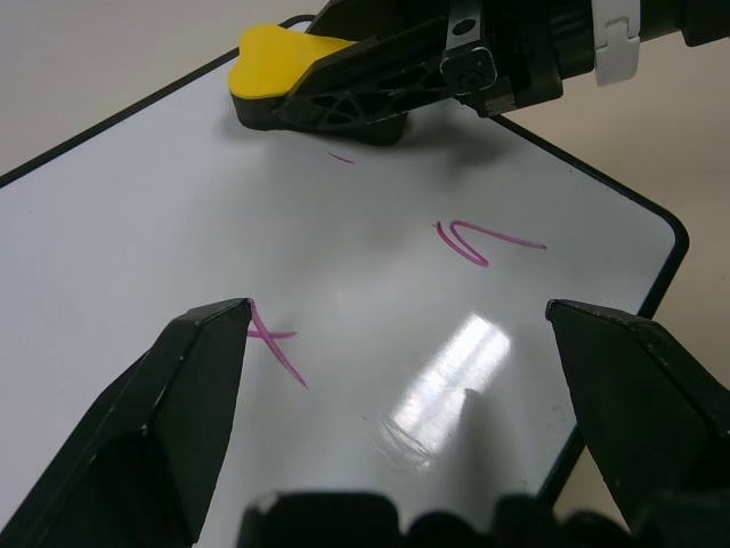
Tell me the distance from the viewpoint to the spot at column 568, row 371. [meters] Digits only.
0.097
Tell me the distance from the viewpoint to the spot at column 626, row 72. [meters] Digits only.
0.129
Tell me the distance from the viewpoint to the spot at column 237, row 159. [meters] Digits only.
0.171
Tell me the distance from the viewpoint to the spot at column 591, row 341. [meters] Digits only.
0.087
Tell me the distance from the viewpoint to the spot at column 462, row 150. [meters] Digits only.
0.177
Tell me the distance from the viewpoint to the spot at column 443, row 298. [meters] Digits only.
0.144
